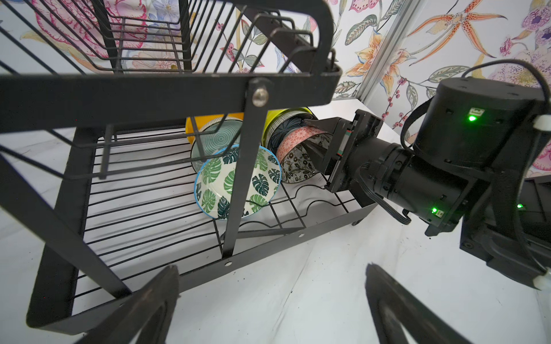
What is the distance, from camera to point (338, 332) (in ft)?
0.796

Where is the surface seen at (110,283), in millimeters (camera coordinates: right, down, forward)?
(-126, 84, 150)

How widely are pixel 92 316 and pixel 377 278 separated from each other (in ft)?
0.771

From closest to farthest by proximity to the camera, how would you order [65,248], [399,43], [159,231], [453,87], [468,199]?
1. [65,248]
2. [453,87]
3. [468,199]
4. [159,231]
5. [399,43]

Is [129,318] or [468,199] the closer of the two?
[129,318]

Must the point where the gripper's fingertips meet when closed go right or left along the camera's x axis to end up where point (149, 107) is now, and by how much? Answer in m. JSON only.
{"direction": "left", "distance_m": 0.046}

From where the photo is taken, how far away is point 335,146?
243 millimetres

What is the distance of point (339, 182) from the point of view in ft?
0.834

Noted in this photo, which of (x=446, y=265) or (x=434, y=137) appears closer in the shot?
(x=434, y=137)

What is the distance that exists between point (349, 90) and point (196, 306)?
2.474 feet

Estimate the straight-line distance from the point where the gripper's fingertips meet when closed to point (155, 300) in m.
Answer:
0.049

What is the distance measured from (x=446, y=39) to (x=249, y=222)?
0.679 m

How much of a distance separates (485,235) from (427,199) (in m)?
0.042

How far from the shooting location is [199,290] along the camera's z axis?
24.1 cm

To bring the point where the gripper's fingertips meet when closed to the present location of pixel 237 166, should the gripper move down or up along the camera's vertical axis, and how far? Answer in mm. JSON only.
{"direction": "up", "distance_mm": 52}

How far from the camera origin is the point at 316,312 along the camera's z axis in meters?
0.252

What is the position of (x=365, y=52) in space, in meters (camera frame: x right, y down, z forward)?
(0.304, -0.354, 0.635)

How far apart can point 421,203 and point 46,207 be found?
0.260 meters

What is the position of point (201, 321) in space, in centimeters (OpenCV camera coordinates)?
(-8.2, 16.6, 22.3)

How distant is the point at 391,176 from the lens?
0.668 feet

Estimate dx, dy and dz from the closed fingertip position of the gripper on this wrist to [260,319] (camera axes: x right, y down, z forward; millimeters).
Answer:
(-15, 122, 141)

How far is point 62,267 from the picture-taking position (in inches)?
7.67

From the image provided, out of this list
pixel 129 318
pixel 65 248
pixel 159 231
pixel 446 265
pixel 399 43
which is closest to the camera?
pixel 129 318

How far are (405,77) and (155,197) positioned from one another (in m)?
0.756

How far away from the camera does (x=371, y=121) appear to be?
237mm

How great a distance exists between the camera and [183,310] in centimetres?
22.6

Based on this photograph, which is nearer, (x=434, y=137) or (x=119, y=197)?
(x=434, y=137)
